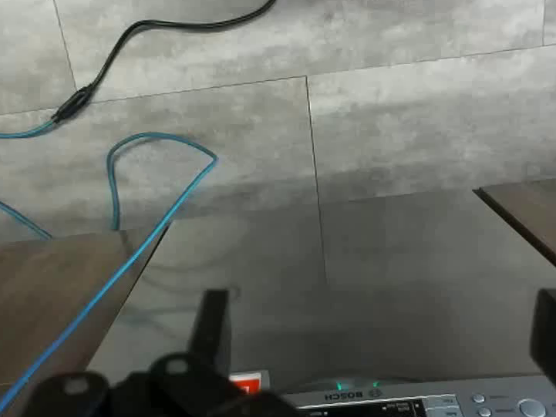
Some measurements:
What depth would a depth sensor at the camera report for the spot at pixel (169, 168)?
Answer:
About 118.3 cm.
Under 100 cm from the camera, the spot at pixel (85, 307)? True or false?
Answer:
True.
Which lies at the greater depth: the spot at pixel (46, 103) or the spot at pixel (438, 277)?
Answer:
The spot at pixel (46, 103).
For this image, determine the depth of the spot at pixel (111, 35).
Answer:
About 109.9 cm.
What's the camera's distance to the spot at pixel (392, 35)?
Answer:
About 109.5 cm.
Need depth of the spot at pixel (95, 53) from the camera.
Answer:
About 111.0 cm.
